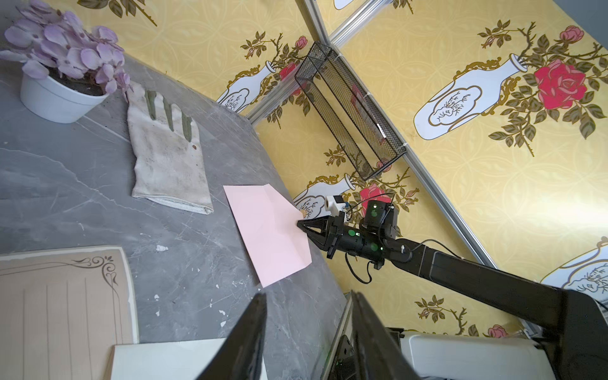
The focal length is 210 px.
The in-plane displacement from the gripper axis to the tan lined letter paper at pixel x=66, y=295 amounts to 21.4 cm to the left and 8.1 cm down.
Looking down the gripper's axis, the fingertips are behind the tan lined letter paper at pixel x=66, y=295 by 6.5 cm.
